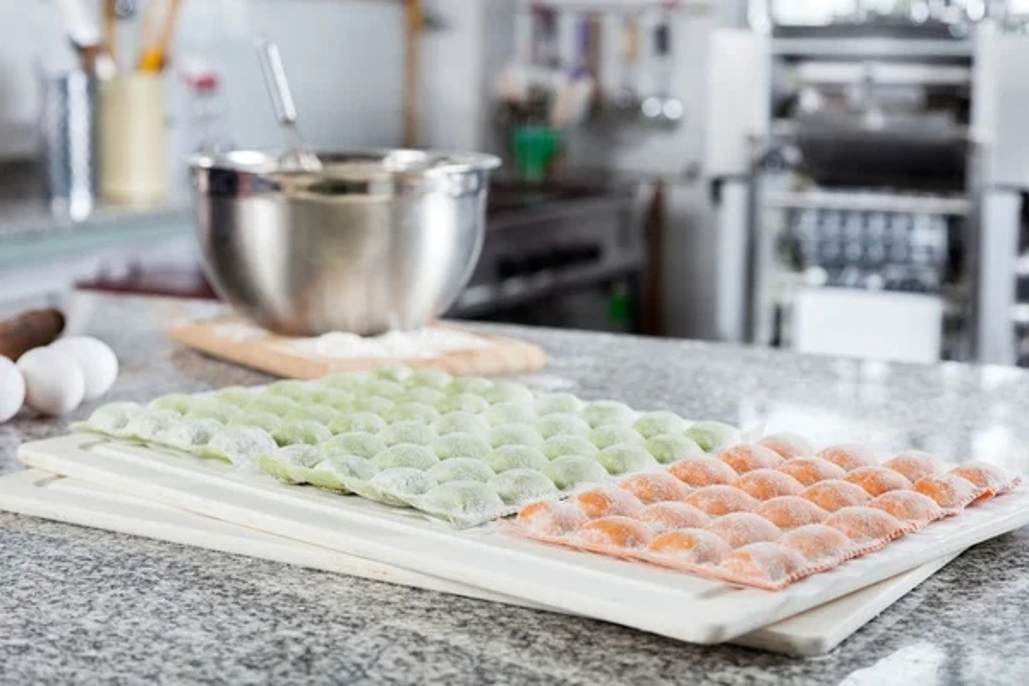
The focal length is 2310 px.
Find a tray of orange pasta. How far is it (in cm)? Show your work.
Position in the image: (764, 510)
Edges: (517, 530), (1017, 486)
Span in pixels = sqrt((1017 - 517)^2 + (530 - 486)^2) = 502 px
Actual span: about 27.3 cm
Depth = focal length * actual span / span in pixels = 2310 * 27.3 / 502 = 125.6 cm
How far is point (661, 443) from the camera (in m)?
1.41
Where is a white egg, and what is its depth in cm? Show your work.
Position in the image: (52, 381)
Edges: (30, 350), (72, 409)
Span in pixels = sqrt((72 - 30)^2 + (409 - 350)^2) = 72 px
Actual span: about 5.0 cm
Depth = focal length * actual span / span in pixels = 2310 * 5.0 / 72 = 160.4 cm
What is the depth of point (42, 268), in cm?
283.5
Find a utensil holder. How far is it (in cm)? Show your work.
Position in the image: (71, 143)
Edges: (69, 72), (72, 218)
Span in pixels = sqrt((72 - 69)^2 + (218 - 72)^2) = 146 px
Actual span: about 19.5 cm
Depth = focal length * actual span / span in pixels = 2310 * 19.5 / 146 = 308.5 cm
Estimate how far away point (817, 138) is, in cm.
393.7
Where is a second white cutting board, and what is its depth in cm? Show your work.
Position in the image: (494, 546)
Edges: (21, 457), (1016, 525)
Span in pixels = sqrt((1016 - 21)^2 + (525 - 457)^2) = 997 px
Actual span: about 53.4 cm
Depth = focal length * actual span / span in pixels = 2310 * 53.4 / 997 = 123.7 cm
